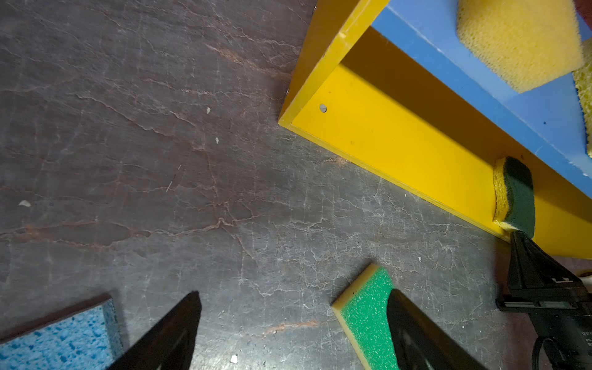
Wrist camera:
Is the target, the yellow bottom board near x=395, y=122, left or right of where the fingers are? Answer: My answer: right.
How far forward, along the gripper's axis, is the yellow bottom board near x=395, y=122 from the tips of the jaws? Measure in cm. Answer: I'd say 22.5 cm.
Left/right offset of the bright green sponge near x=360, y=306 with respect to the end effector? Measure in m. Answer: Roughly 0.067 m to the right for the bright green sponge near x=360, y=306.
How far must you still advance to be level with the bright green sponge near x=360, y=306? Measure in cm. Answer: 7.2 cm.
